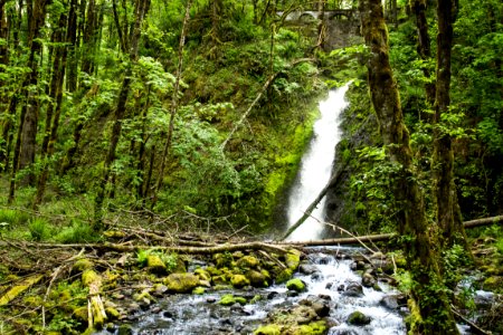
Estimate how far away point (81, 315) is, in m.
5.832
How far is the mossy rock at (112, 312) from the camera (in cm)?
623.8
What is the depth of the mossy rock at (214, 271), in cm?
904.7
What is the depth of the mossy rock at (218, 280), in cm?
865.6
